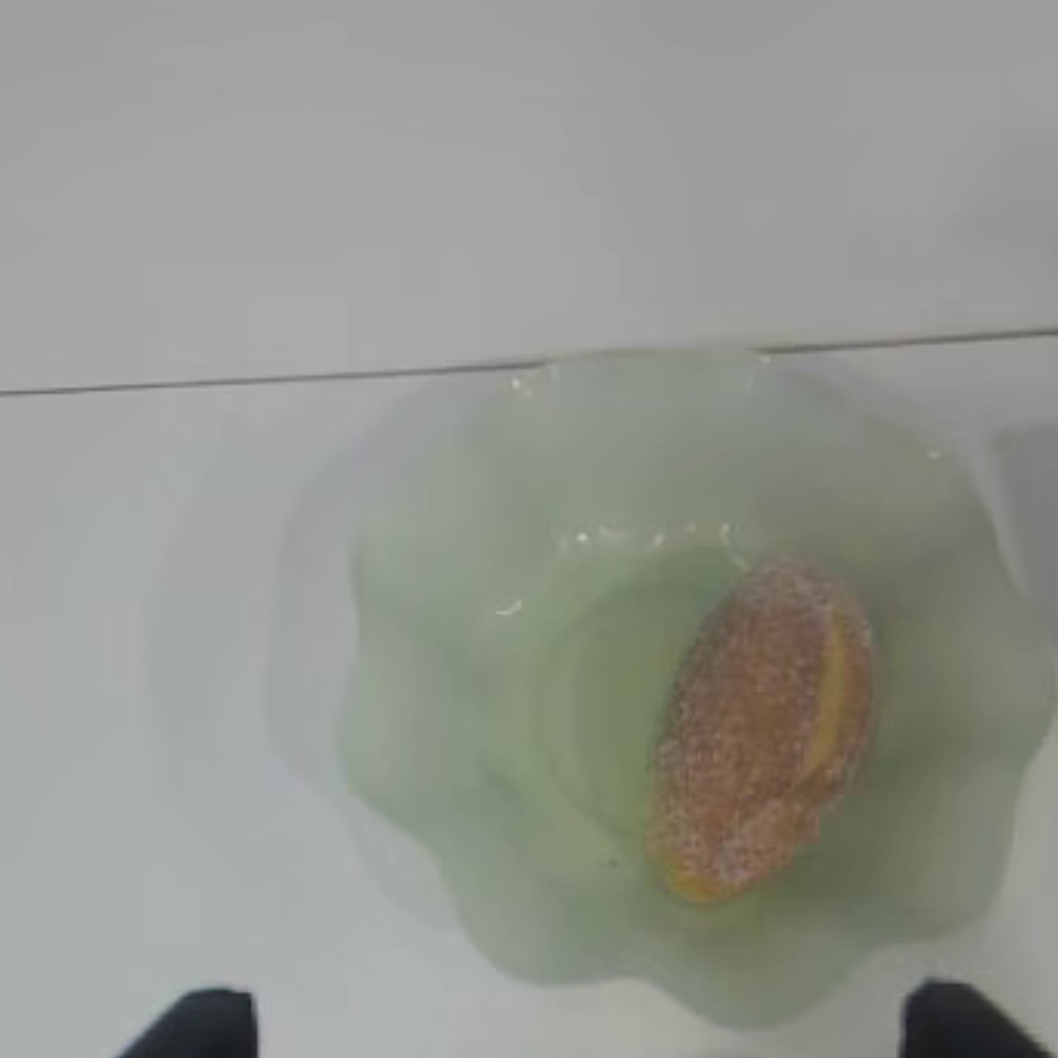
I'm about to grab the ruffled green plate at x=541, y=566. How wide is it?
0.212m

Give the true size of the bread at x=764, y=743 along its longest axis.
0.110m

Quick one: is the bread at x=764, y=743 under 0.04m wide?
no

Which is nearer in depth, the bread at x=764, y=743 or the ruffled green plate at x=541, y=566?
the bread

